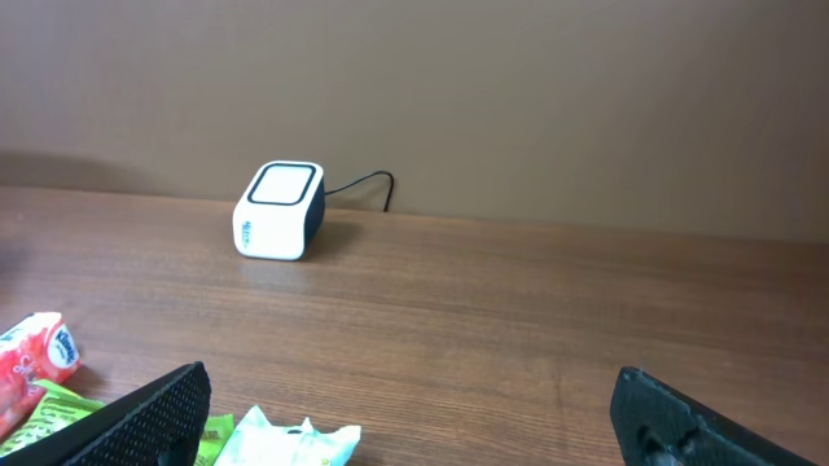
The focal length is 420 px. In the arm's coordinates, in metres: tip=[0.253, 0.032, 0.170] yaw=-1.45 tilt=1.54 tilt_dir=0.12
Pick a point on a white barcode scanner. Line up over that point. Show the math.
White barcode scanner: at (280, 207)
Where the gripper would land: below the picture
Gap right in the picture ≈ -0.153 m
Gap up in the picture ≈ 0.381 m
Picture right, in the arm's axes = (cos(yaw), sin(yaw)) = (cos(-1.45), sin(-1.45)) = (0.121, -0.993)
Picture up, in the arm's axes = (-sin(yaw), cos(yaw)) = (0.993, 0.121)
Move = gap right · picture right + gap up · picture up = -0.153 · (0.121, -0.993) + 0.381 · (0.993, 0.121) = (0.360, 0.198) m
Target = tip + move = (0.253, 0.032) + (0.360, 0.198) = (0.613, 0.230) m
Length of the move = √(0.360² + 0.198²) = 0.411 m
Lined up before the move (within 0.02 m)? 0.411 ≥ 0.02, so no
